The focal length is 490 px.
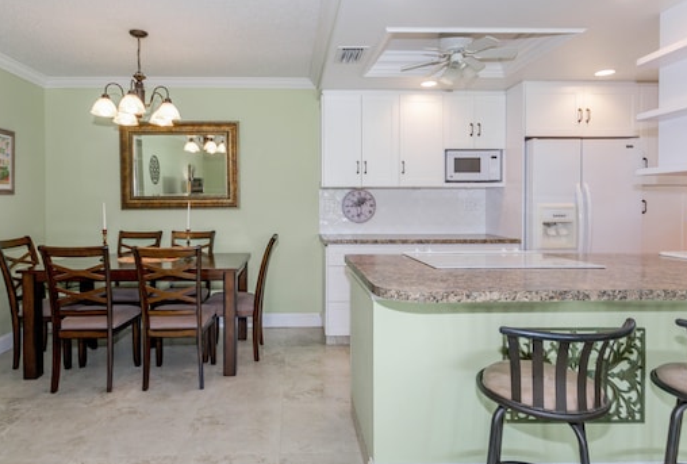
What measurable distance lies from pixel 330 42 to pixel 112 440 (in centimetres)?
260

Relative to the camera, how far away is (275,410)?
2853 millimetres

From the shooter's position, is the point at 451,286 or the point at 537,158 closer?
the point at 451,286

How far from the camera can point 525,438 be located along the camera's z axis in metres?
2.04

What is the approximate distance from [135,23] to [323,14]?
1249 mm

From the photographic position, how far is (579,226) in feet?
12.9

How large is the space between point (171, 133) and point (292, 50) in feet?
5.06

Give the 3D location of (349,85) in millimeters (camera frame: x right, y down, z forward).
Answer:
(50, -1235, 4198)

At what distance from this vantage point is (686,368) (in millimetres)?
1684

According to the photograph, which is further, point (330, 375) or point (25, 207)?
point (25, 207)

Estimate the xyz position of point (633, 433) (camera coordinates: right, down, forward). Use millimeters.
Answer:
(1190, 827, 2049)

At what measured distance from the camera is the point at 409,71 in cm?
356

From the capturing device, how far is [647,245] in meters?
4.03

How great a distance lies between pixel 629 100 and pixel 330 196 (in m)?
2.63

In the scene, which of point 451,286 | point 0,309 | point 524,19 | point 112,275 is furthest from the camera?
point 0,309

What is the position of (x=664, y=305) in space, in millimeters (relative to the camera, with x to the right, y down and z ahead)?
(1285, 293, 2006)

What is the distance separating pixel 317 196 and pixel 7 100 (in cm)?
269

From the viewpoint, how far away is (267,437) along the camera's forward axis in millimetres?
2523

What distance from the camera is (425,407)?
2.01 metres

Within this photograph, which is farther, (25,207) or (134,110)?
(25,207)

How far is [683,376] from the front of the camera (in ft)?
5.37

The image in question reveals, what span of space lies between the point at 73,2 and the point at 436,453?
313 centimetres

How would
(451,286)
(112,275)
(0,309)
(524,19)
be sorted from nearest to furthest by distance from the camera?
(451,286) < (524,19) < (112,275) < (0,309)
